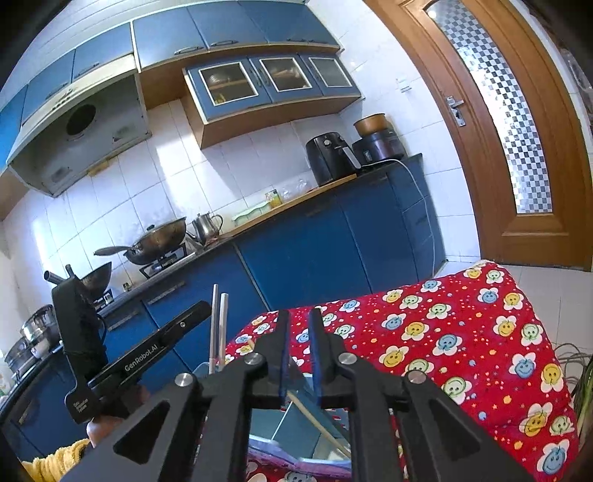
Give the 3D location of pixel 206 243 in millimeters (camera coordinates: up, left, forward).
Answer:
(70, 453, 1071)

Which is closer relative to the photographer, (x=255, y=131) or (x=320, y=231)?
(x=320, y=231)

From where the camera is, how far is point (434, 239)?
1.293m

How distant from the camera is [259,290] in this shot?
791 millimetres

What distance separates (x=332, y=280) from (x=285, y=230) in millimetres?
287

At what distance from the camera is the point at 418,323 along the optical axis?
28.8 centimetres

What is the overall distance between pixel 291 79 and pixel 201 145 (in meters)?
0.640

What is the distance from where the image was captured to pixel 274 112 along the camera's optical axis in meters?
1.089

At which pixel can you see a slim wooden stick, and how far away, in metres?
(318, 426), 0.155 metres

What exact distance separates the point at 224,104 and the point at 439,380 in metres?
1.210

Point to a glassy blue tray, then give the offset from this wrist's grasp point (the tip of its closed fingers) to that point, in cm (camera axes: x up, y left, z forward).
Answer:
(292,426), offset (-10.5, 0.5, 2.4)

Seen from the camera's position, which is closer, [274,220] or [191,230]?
[274,220]

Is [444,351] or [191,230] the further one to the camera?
[191,230]

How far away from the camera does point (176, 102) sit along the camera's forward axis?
3.308 feet

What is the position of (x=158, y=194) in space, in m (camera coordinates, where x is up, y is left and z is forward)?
(0.343, 0.752, 1.031)

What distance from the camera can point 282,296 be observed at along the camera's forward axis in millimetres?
830

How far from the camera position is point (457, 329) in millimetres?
235

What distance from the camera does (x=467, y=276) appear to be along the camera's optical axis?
12.34 inches

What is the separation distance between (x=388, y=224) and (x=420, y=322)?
2.889ft
